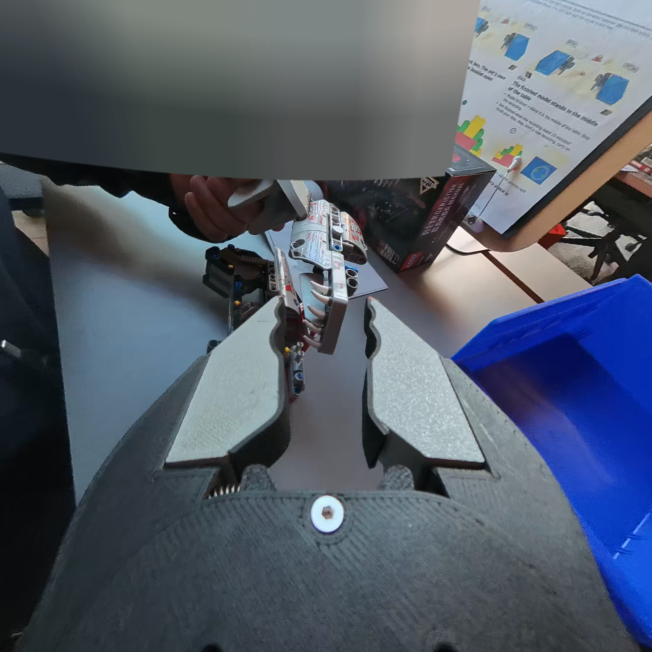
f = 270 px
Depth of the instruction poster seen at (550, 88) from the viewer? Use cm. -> 34.3 cm
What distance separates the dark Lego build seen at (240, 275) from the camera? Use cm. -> 25.7 cm
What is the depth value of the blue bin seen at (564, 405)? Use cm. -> 31.9 cm
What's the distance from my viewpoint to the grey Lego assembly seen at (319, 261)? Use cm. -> 14.9 cm
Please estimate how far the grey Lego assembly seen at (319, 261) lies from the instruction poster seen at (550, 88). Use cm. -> 43.3 cm
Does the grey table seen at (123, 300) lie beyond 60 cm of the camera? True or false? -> false
